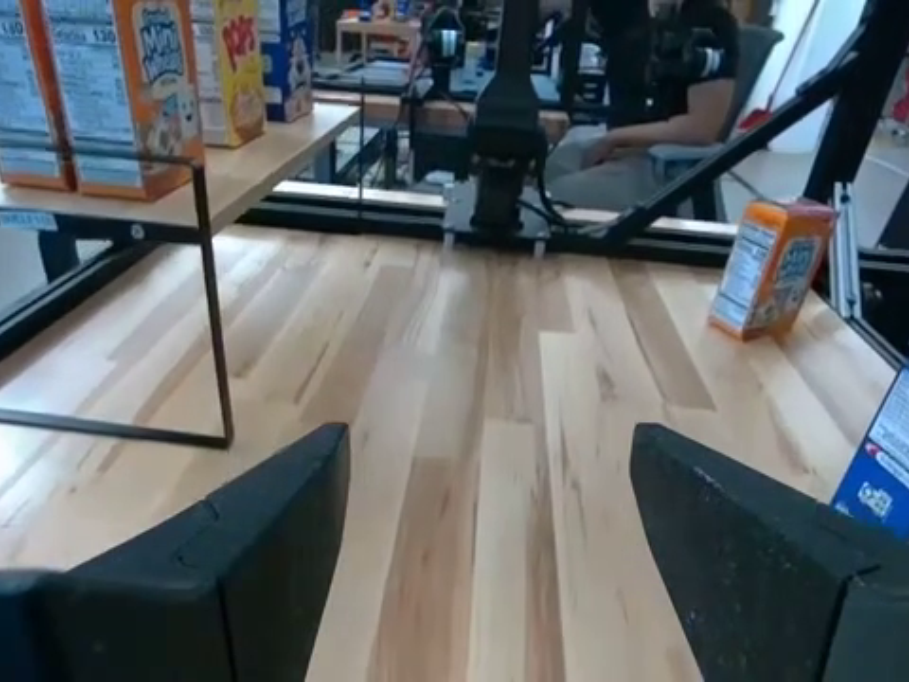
Is the yellow cereal box seen at (x=226, y=55) less than 90 centimetres from the gripper's fingertips? Yes or no?
Yes.
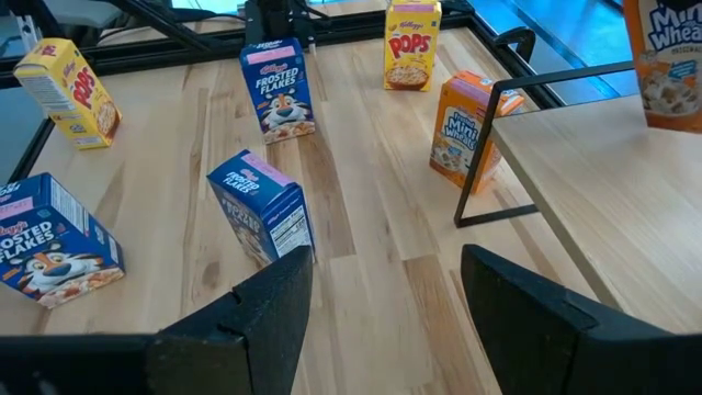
Is the blue box seen at (x=259, y=195) less than 14 centimetres from the gripper's fingertips? Yes or no?
No.
